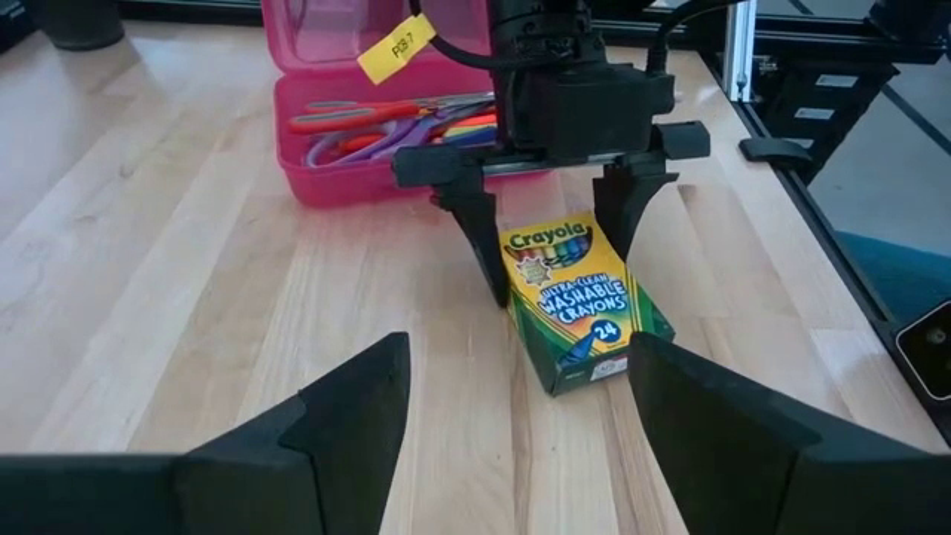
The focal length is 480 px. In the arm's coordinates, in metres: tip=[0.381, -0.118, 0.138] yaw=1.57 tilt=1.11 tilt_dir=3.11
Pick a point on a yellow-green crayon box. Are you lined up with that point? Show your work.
Yellow-green crayon box: pixel (580, 303)
Going straight down, the gripper lands: below the image
Gap right in the image ≈ 0.054 m
Gap up in the image ≈ 0.112 m
Image right, in the arm's axes = (cos(yaw), sin(yaw)) = (cos(1.57), sin(1.57)) = (0.001, 1.000)
Image up, in the arm's axes = (-sin(yaw), cos(yaw)) = (-1.000, 0.001)
Move = gap right * image right + gap up * image up = 0.054 * (0.001, 1.000) + 0.112 * (-1.000, 0.001) = (-0.112, 0.054) m
Goal = tip + move = (0.381, -0.118) + (-0.112, 0.054) = (0.269, -0.064) m
Distance to move = sqrt((-0.112)^2 + 0.054^2) = 0.124 m
Lined up (within 0.02 m)? 0.124 >= 0.02, so no
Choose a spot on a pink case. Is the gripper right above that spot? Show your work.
Pink case: pixel (321, 30)
Going straight down, the gripper lands: below the image
Gap right in the image ≈ -0.147 m
Gap up in the image ≈ 0.387 m
Image right, in the arm's axes = (cos(yaw), sin(yaw)) = (cos(1.57), sin(1.57)) = (0.001, 1.000)
Image up, in the arm's axes = (-sin(yaw), cos(yaw)) = (-1.000, 0.001)
Move = gap right * image right + gap up * image up = -0.147 * (0.001, 1.000) + 0.387 * (-1.000, 0.001) = (-0.387, -0.147) m
Goal = tip + move = (0.381, -0.118) + (-0.387, -0.147) = (-0.006, -0.265) m
Distance to move = sqrt((-0.387)^2 + (-0.147)^2) = 0.414 m
Lined up (within 0.02 m)? 0.414 >= 0.02, so no
